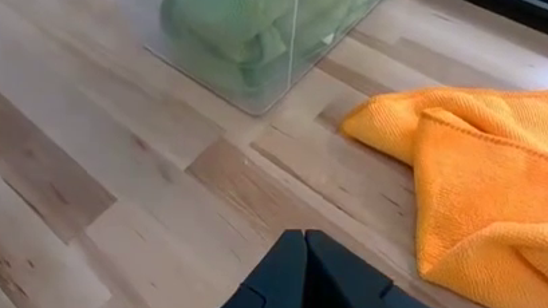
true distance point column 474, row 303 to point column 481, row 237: 4.1 cm
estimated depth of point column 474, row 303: 24.4 cm
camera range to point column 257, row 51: 28.4 cm
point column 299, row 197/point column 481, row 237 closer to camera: point column 481, row 237
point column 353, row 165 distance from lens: 29.9 cm
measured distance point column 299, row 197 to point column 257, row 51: 9.9 cm
